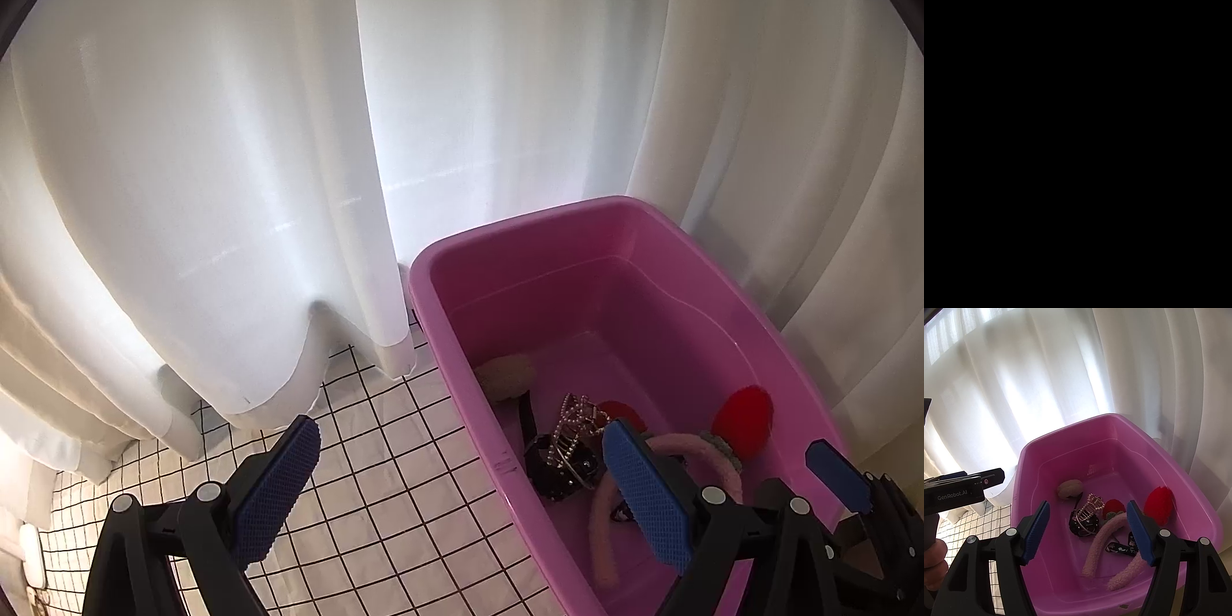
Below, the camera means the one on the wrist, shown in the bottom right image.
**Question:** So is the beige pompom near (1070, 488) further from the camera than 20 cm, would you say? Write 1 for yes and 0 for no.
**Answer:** 1

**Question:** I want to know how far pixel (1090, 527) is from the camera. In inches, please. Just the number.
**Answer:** 10.3

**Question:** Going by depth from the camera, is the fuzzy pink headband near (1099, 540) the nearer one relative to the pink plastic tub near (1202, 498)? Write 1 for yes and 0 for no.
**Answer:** 0

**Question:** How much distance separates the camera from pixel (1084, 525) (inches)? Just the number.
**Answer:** 10.3

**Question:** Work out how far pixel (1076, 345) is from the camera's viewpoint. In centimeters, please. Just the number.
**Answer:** 29.0

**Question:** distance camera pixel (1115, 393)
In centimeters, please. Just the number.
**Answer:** 33.8

